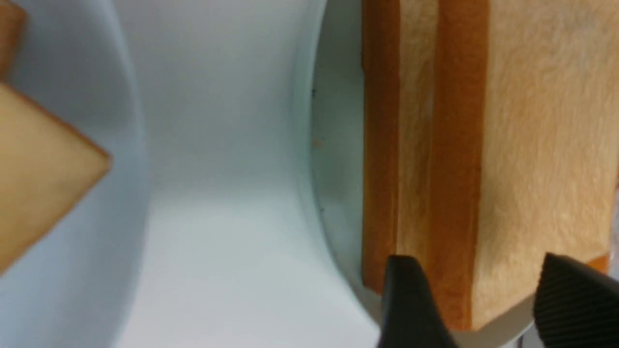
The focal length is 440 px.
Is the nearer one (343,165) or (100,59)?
(100,59)

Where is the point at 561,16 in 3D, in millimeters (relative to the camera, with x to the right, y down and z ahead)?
(85, -55, 149)

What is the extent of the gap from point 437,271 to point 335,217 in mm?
37

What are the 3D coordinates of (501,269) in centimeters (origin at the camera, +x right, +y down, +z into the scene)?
(6.2, 2.9, 14.4)

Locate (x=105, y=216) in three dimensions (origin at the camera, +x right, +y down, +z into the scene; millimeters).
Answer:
(-50, 9, 106)

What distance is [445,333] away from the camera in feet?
0.280

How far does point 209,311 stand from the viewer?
0.135 metres

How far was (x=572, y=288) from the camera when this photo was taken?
0.103m

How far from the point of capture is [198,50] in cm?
12.3

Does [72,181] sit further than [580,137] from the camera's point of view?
No

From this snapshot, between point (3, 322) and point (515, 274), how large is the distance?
148mm

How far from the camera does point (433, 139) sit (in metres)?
0.141

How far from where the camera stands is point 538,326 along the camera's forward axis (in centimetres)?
11.6

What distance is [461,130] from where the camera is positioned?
134 mm

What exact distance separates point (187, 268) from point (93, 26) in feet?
0.228

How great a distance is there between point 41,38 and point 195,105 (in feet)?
0.128

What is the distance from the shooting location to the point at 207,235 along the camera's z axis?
5.17 inches

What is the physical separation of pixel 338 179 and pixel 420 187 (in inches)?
1.07

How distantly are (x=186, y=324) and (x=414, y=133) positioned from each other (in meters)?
0.091

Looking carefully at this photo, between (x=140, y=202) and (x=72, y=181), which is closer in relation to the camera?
(x=72, y=181)

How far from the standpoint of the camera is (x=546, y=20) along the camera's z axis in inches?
5.63

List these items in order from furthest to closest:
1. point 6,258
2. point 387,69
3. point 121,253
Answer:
point 387,69 > point 121,253 > point 6,258

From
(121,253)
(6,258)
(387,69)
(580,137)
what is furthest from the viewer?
(580,137)
